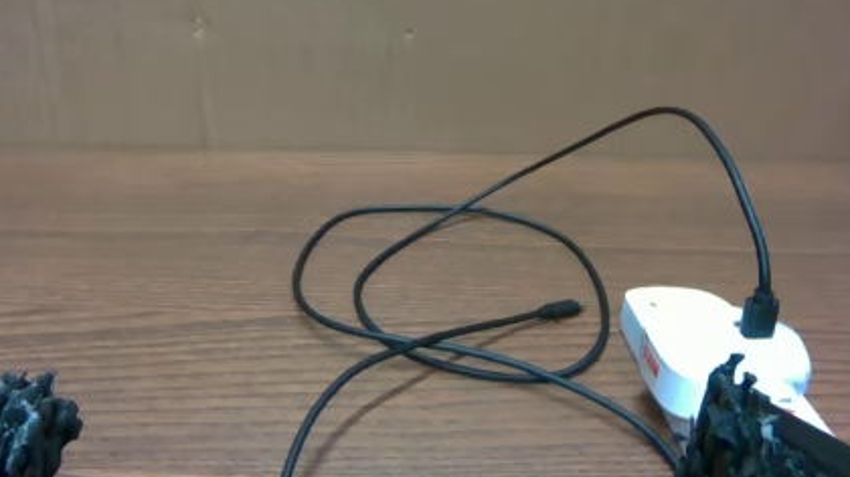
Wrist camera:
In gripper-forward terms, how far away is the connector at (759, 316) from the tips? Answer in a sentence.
The forward offset of the connector at (759, 316) from the gripper's fingertips along the tool axis is 17.2 cm.
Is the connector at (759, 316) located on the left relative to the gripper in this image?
Nope.
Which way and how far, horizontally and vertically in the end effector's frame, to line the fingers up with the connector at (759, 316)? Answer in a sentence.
In the end effector's frame, pointing the fingers straight at the connector at (759, 316) calls for a shift of 17.2 cm to the right and 11.1 cm down.
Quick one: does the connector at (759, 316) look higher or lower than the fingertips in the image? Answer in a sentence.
In the image, the connector at (759, 316) appears higher than the fingertips.
